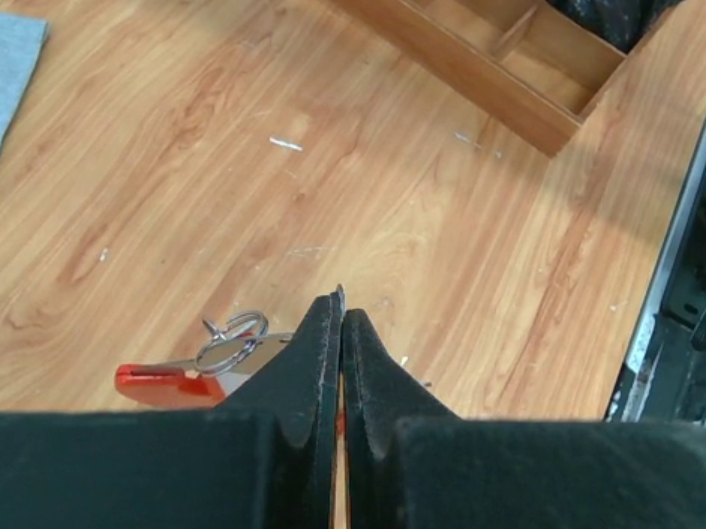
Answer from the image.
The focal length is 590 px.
Report the depth value at the spot at column 372, row 282. (in centimetres) Answer: 41.7
So how far away from us is the spot at column 651, row 478 in this picture in centimetres? Answer: 3.3
How distant is the spot at column 174, row 233 from the spot at column 651, row 478 in centimetres? Answer: 40.6
